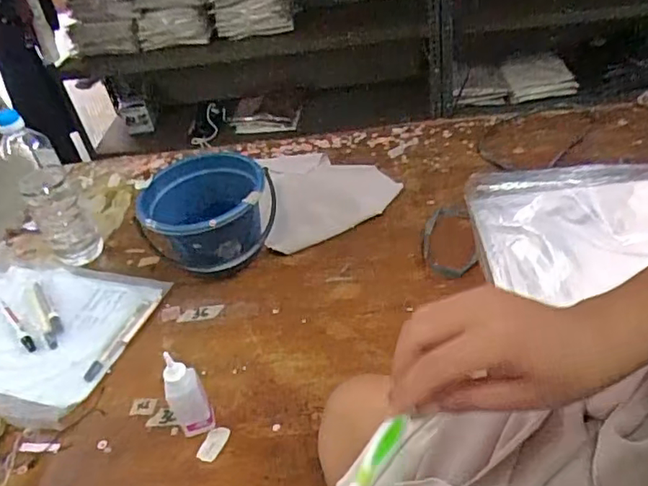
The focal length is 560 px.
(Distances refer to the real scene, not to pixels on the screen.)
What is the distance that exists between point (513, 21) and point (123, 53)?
140.8cm

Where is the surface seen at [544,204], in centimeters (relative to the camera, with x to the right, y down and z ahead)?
(35.1, -6.1, 86.9)

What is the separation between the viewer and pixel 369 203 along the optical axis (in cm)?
96.9

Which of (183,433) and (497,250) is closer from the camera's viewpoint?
(183,433)

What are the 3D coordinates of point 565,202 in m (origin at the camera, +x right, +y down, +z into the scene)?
(0.386, -0.064, 0.873)

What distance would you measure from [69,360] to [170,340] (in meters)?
0.139

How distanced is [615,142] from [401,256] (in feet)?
1.587

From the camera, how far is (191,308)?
0.840 metres

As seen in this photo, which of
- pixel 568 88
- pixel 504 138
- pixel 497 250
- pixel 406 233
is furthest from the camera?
pixel 568 88

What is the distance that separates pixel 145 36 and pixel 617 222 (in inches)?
66.84

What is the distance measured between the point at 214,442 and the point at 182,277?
0.298m

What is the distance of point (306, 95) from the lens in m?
2.444

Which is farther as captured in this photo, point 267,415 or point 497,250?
point 497,250

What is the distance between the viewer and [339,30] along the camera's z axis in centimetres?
204.2

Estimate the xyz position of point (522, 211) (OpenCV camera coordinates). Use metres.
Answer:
(0.301, -0.048, 0.829)

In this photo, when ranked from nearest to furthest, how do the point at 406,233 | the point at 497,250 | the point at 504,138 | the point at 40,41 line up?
the point at 497,250 → the point at 406,233 → the point at 504,138 → the point at 40,41

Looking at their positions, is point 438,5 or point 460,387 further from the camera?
point 438,5

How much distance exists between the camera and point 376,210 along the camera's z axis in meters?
0.957

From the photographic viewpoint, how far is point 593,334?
0.999 feet

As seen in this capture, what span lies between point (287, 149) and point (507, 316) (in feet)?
2.851

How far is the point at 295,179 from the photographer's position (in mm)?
1031

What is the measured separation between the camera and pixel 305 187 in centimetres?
101.0

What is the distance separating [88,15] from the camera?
195.9cm
